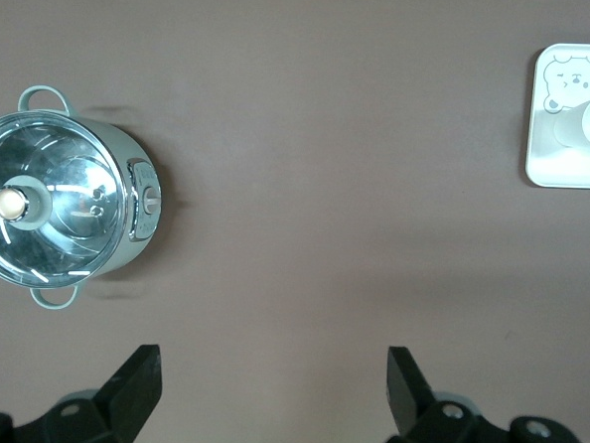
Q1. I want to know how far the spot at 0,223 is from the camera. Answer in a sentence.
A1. The camera sees the spot at 0,223 at a depth of 53.8 centimeters.

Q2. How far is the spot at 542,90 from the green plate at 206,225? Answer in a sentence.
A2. I'd need a view that shows the green plate, and this one doesn't.

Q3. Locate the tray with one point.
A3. 573,169

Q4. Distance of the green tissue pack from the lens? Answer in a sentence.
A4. I can't tell, because I don't see any green tissue pack.

